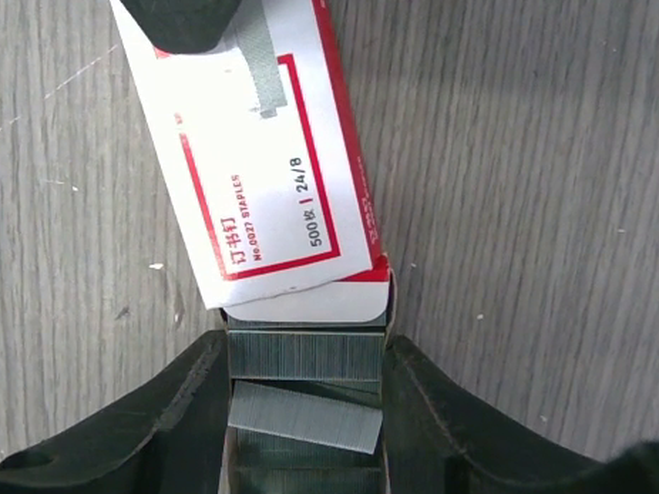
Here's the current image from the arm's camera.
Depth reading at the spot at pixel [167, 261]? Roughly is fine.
15 cm.
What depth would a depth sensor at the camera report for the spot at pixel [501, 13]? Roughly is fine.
13 cm.
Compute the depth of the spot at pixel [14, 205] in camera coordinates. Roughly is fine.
14 cm.
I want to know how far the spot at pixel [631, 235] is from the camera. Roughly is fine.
14 cm.
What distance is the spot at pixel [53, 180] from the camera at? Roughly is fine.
14 cm.
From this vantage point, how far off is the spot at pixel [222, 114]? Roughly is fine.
12 cm.
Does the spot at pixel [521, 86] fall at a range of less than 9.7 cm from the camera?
No.
